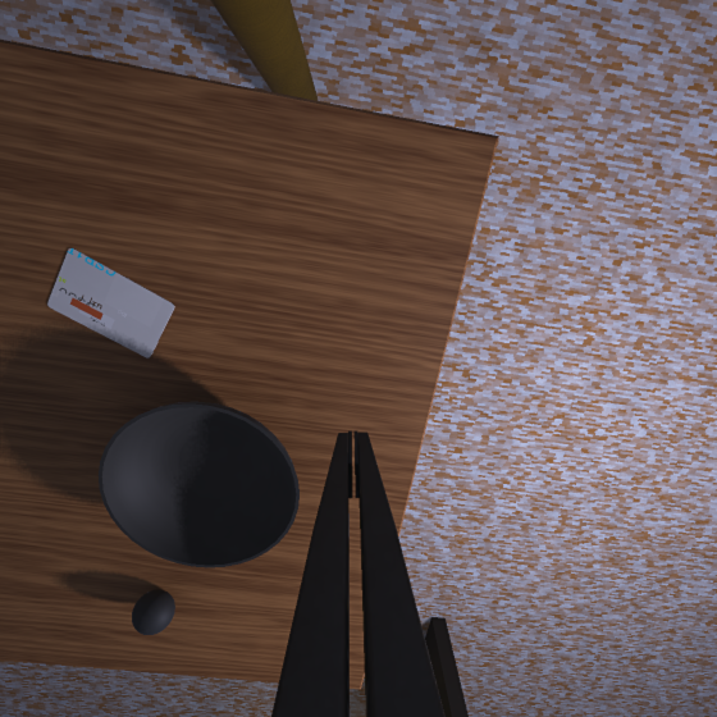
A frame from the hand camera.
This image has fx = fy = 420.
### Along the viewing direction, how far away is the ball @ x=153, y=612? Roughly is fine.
0.41 m

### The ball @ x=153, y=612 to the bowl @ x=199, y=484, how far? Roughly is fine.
0.14 m

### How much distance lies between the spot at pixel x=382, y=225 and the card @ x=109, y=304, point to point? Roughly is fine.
0.22 m

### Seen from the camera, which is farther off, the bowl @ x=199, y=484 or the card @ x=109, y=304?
The bowl

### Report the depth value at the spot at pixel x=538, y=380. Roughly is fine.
1.35 m

